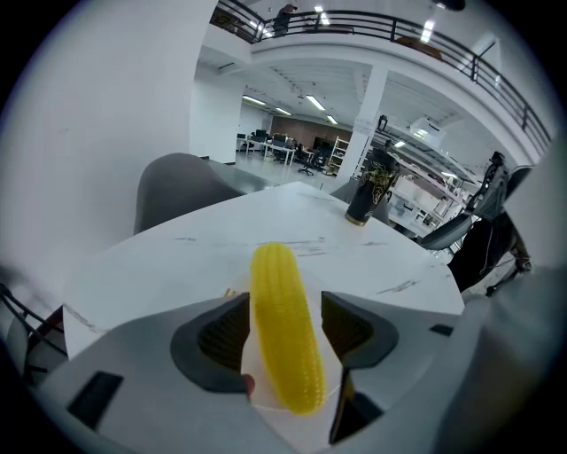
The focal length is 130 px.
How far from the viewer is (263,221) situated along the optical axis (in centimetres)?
26.8

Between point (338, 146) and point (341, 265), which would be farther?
point (338, 146)

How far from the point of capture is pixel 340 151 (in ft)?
14.756

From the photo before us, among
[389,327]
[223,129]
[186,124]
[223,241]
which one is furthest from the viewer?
[223,129]

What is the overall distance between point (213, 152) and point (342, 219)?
442.9 cm

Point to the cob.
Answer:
(283, 337)

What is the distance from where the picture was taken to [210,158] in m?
3.452

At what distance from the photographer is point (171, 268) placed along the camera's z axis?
5.60 inches

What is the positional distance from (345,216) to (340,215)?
0.054 feet

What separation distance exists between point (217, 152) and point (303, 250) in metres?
4.553

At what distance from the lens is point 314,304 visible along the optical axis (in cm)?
15.2

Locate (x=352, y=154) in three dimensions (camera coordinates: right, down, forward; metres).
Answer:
(0.961, -1.030, 1.645)

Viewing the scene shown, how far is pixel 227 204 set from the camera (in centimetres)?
29.0

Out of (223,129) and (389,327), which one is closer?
(389,327)

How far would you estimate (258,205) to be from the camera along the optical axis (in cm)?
31.4

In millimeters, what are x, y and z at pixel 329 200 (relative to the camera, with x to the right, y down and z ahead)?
(154, -91, 443)

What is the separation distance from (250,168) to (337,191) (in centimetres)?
352.7

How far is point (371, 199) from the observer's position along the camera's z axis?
0.962 ft
